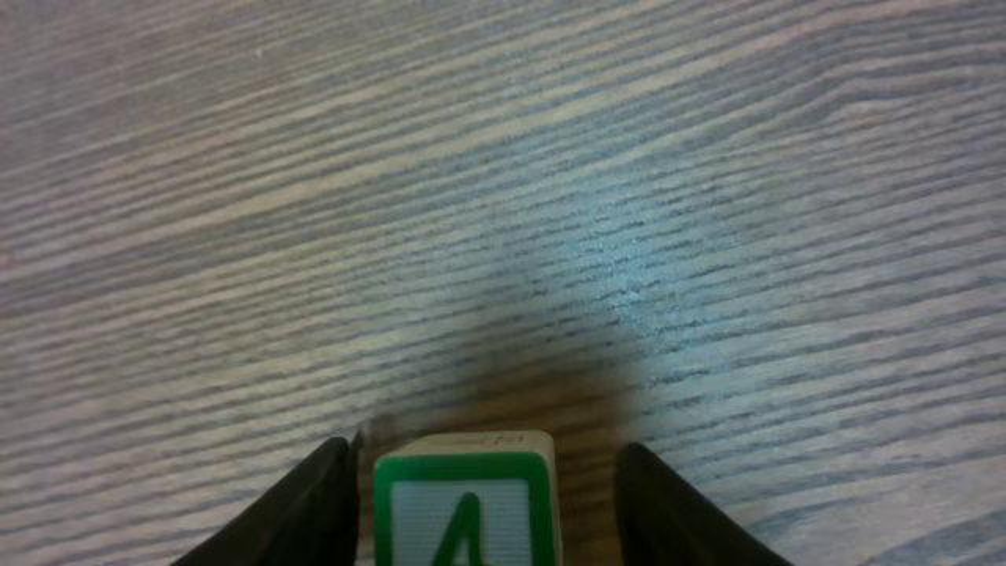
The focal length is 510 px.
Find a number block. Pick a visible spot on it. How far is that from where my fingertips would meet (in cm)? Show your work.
Where the fingertips would meet: at (497, 468), depth ≈ 9.5 cm
Number block: at (466, 503), depth ≈ 8.2 cm
Ahead = object depth − fingertip depth = 8.2 − 9.5 = -1.3 cm
Right of the fingertips ≈ -0.5 cm
Down from the fingertips ≈ 0.1 cm
Distance = √(ahead² + right² + down²) = √((-1.3)² + (-0.5)² + 0.1²) = 1.4 cm
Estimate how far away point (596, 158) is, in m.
0.121
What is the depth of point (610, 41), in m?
0.126
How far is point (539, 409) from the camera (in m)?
0.113
